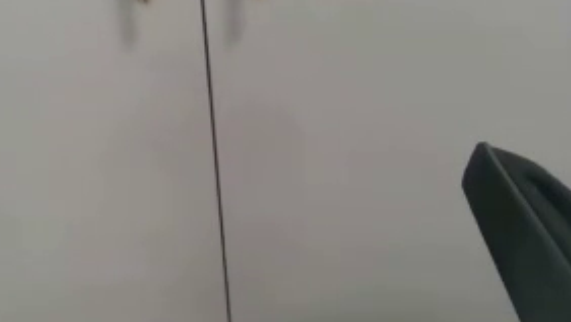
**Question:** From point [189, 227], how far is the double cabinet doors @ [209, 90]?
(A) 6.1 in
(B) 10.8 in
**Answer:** (A) 6.1 in

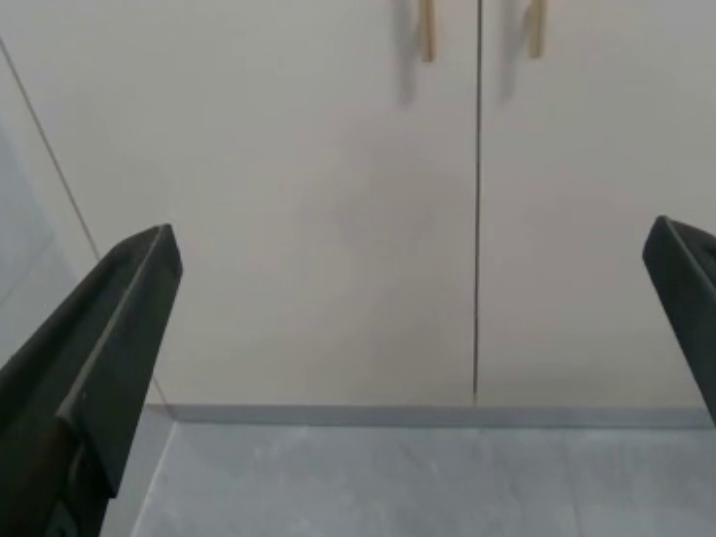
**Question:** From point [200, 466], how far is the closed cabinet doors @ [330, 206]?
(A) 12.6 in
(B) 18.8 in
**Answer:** (B) 18.8 in

